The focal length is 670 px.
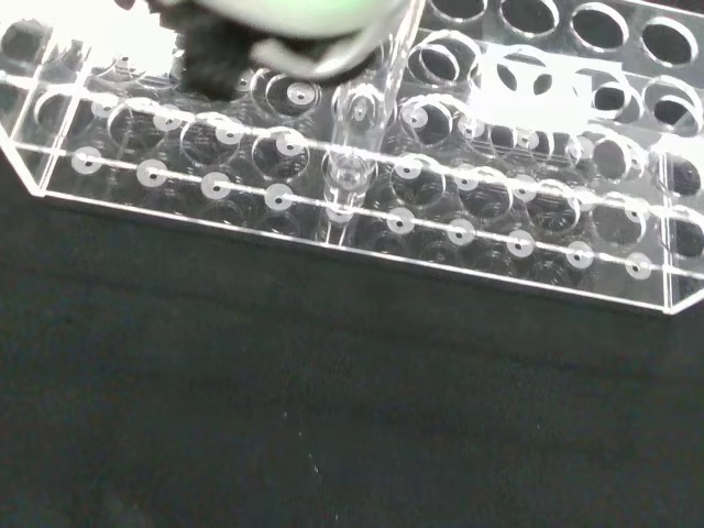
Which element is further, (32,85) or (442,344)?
(442,344)

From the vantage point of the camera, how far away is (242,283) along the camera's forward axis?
0.820ft

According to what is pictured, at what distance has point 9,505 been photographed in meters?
0.209

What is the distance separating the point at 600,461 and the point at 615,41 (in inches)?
5.68

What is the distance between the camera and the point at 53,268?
0.797 ft

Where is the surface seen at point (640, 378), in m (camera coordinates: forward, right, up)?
(0.255, 0.107, -0.043)

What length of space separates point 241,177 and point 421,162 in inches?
2.62

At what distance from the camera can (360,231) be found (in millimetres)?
262

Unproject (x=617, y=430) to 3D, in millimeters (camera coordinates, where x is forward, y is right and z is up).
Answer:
(245, 95, -60)

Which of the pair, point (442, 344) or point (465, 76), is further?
point (442, 344)

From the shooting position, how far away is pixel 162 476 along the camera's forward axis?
0.716 feet

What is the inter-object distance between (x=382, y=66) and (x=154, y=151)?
9.4 cm

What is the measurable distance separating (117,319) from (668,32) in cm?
21.3

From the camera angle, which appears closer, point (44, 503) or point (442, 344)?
point (44, 503)

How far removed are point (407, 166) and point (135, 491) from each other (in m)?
0.136

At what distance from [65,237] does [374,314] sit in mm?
117

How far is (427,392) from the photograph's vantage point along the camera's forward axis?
0.793 feet

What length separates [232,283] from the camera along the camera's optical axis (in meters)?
0.249

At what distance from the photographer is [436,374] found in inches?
9.64

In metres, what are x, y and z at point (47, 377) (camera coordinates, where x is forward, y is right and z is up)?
(0.227, -0.103, -0.038)

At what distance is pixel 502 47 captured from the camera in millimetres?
220
